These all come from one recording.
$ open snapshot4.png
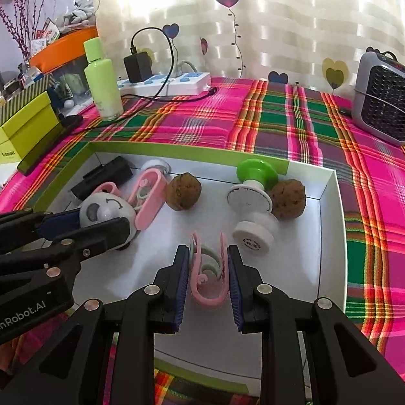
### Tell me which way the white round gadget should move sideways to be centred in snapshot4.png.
Right

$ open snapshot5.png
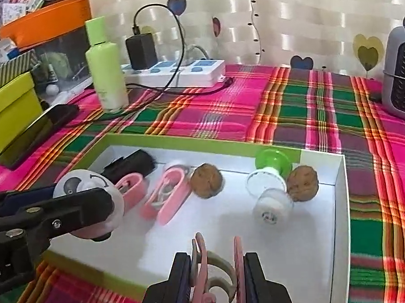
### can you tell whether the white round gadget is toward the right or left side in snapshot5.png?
Left

